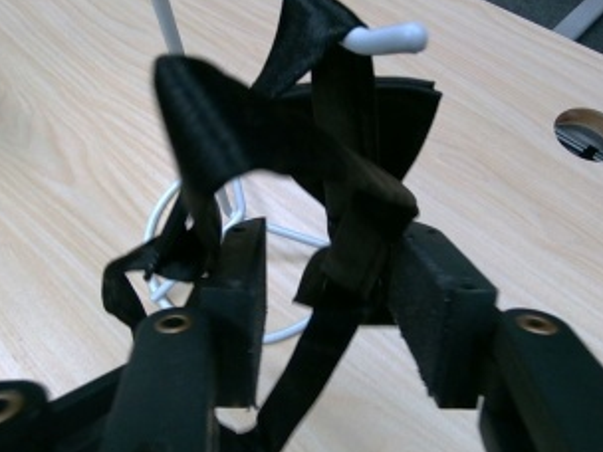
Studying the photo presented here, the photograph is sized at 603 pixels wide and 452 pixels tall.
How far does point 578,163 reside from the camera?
0.993 feet

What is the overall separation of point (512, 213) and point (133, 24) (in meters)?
0.35

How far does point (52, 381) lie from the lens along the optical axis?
0.783ft

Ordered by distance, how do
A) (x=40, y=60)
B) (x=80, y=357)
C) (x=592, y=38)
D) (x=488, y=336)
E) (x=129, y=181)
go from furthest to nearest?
(x=592, y=38) → (x=40, y=60) → (x=129, y=181) → (x=80, y=357) → (x=488, y=336)

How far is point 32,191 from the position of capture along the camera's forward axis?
30.0 centimetres

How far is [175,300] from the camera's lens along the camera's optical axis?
0.26m

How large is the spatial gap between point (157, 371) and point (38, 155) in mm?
316

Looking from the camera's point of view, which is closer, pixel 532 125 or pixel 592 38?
pixel 532 125

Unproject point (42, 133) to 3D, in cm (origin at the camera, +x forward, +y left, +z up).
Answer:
(32.4, 19.8, 7.1)

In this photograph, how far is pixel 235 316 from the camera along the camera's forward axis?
75 mm

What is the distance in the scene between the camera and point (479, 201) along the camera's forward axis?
290 mm

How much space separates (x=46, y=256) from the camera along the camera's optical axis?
0.903 feet

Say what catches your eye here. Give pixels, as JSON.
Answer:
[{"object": "prong", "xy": [383, 36]}, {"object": "strap", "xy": [340, 169]}]

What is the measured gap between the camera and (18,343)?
0.817ft

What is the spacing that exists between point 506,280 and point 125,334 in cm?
23.0

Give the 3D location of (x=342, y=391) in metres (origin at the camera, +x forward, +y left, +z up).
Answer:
(0.235, -0.022, -0.090)

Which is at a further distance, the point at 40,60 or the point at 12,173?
the point at 40,60

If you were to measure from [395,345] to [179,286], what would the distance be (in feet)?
0.43
